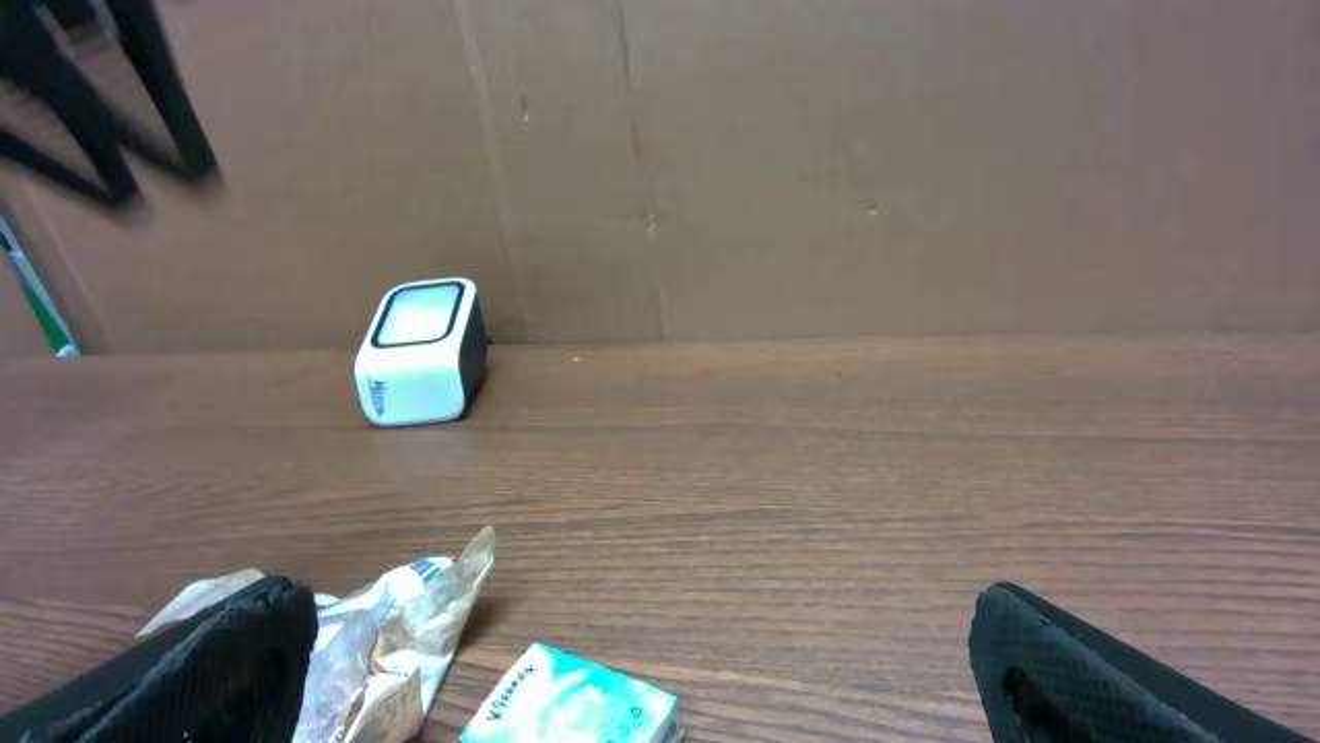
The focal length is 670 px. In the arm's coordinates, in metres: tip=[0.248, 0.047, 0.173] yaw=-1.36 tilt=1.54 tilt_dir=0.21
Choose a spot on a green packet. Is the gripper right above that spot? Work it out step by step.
Green packet: pixel (562, 700)
Spot straight below the gripper: below the picture
Error right in the picture ≈ -0.056 m
Error up in the picture ≈ 0.110 m
Picture right, in the arm's axes = (cos(yaw), sin(yaw)) = (cos(-1.36), sin(-1.36)) = (0.209, -0.978)
Picture up, in the arm's axes = (-sin(yaw), cos(yaw)) = (0.978, 0.209)
Move = error right · picture right + error up · picture up = -0.056 · (0.209, -0.978) + 0.110 · (0.978, 0.209) = (0.096, 0.078) m
Target = tip + move = (0.248, 0.047) + (0.096, 0.078) = (0.344, 0.125) m
Distance to move = √(0.096² + 0.078²) = 0.124 m
Lined up (within 0.02 m)? 0.124 ≥ 0.02, so no
